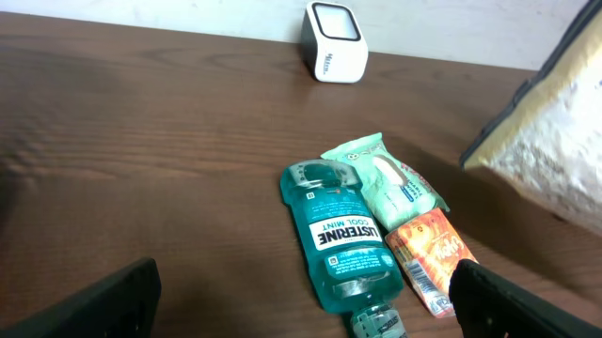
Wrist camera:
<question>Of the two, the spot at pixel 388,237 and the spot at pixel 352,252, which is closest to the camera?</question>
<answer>the spot at pixel 352,252</answer>
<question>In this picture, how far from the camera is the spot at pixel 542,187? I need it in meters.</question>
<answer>0.211m</answer>
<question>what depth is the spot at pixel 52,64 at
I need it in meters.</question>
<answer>0.375m</answer>
